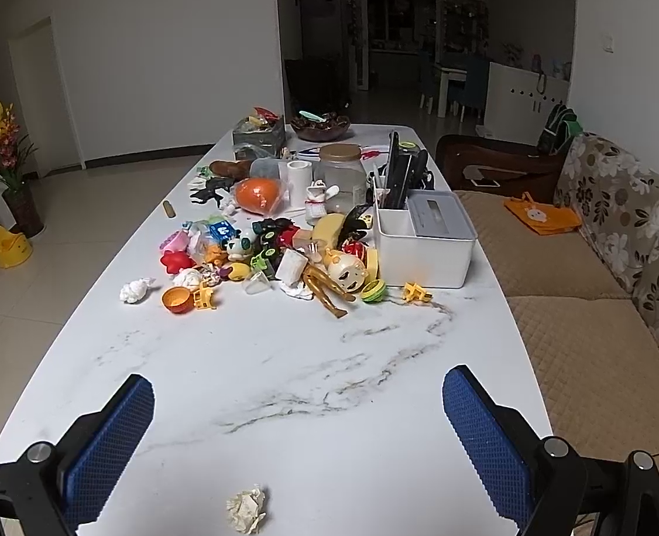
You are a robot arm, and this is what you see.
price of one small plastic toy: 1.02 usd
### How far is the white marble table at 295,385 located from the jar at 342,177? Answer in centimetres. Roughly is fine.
47cm.

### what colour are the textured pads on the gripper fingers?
dark blue

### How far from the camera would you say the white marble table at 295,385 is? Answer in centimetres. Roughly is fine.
46cm.

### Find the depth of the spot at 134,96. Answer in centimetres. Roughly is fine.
293cm.

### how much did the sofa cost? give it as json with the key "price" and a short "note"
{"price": null, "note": "can't tell the price from a photo"}

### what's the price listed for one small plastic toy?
the listed price is 1.02 usd.

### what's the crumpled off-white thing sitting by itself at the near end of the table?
it looks like a scrunched-up ball of paper.

